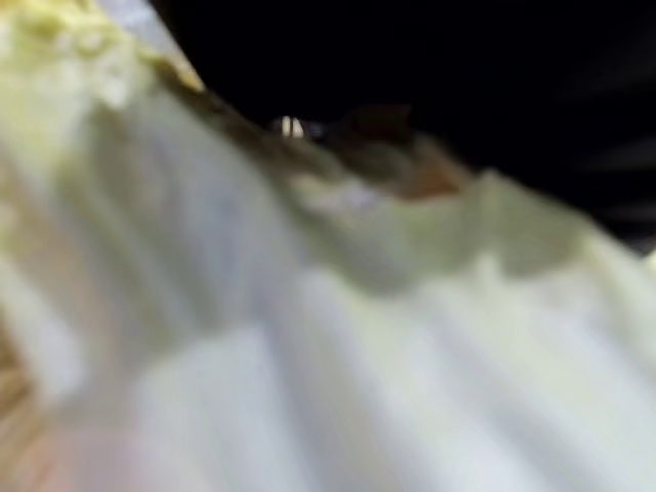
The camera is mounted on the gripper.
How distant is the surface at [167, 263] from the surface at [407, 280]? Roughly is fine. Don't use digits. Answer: eighty millimetres
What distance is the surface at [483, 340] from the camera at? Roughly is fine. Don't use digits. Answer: ninety-eight millimetres
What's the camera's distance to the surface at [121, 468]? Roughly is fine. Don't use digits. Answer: seventy-two millimetres
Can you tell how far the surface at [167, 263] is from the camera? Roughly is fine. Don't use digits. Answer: one hundred one millimetres
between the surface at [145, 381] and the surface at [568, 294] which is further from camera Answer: the surface at [568, 294]
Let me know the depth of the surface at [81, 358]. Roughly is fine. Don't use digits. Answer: eighty-five millimetres
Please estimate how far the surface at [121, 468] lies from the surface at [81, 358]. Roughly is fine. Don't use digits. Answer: thirty-two millimetres
